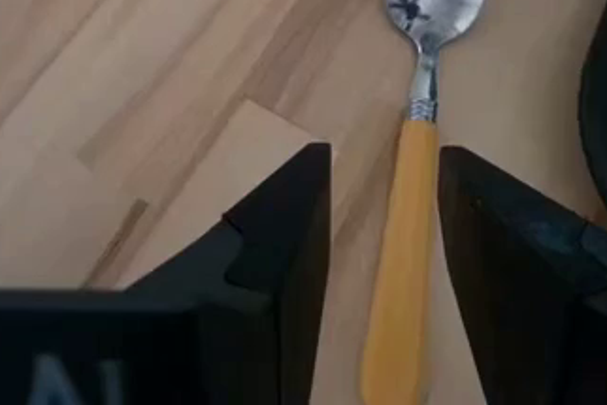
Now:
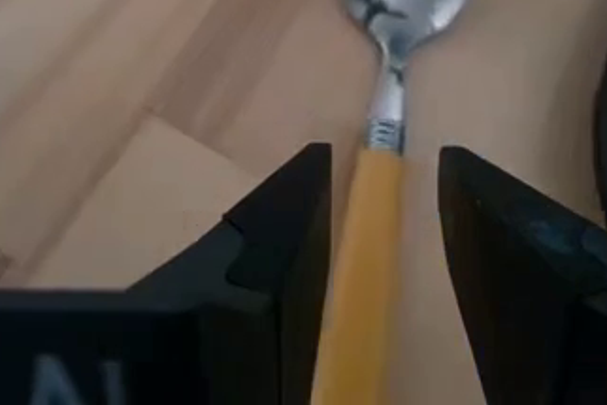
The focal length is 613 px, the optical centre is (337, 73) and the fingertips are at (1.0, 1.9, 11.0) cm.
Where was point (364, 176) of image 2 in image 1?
[406, 143]
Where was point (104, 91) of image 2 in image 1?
[209, 81]
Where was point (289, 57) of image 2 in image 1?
[347, 53]
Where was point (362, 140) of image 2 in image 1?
[405, 114]
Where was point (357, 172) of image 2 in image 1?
[401, 140]
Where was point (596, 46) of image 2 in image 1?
[582, 44]
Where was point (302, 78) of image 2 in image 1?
[358, 69]
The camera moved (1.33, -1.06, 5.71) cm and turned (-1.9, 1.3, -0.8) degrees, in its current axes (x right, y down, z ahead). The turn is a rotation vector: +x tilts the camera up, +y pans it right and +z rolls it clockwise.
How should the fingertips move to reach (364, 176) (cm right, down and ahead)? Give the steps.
In image 1: (406, 143)
Lens distortion: small
With the camera's turn undone = (406, 143) rotated by (1.9, -1.3, 0.8) degrees = (391, 123)
Disparity in y = 123 − 176 = -53 px
Pixels from centre = 123 − 73 = 50 px
Depth = (focal length × move down − pixels from centre × move ahead) / disparity = (613 × (-1.06) − 50 × 5.71) / (-53) = (-649.78 − 285.5) / (-53) = -935.28 / (-53) = 17.6 cm
Right of the camera = (x − centre x) × depth / focal length = (364 − 337) × 17.6 / 613 = 0.8 cm
Down from the camera = (y − centre y) × depth / focal length = (176 − 73) × 17.6 / 613 = 3.0 cm
Offset = (right, down, depth) − fingertips = (0.8, 3.0, 17.6) − (1.0, 1.9, 11.0) = (-0.2, 1.1, 6.6) cm
Would the fingertips close on that exact spot? no
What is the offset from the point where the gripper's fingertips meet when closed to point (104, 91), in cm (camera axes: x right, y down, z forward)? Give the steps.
In image 1: (209, 81)
Lens distortion: small
With the camera's turn undone = (209, 81) rotated by (1.9, -1.3, 0.8) degrees = (194, 59)
Disparity in x = 194 − 104 = 90 px
Pixels from centre = 194 − 337 = -143 px
Depth = (focal length × move right − pixels from centre × move ahead) / disparity = (613 × 1.33 − (-143) × 5.71) / 90 = (815.29 − (-816.53)) / 90 = 1631.82 / 90 = 18.1 cm
Right of the camera = (x − centre x) × depth / focal length = (104 − 337) × 18.1 / 613 = -6.9 cm
Down from the camera = (y − centre y) × depth / focal length = (91 − 73) × 18.1 / 613 = 0.5 cm
Offset = (right, down, depth) − fingertips = (-6.9, 0.5, 18.1) − (1.0, 1.9, 11.0) = (-7.9, -1.4, 7.1) cm
Would the fingertips close on that exact spot? no
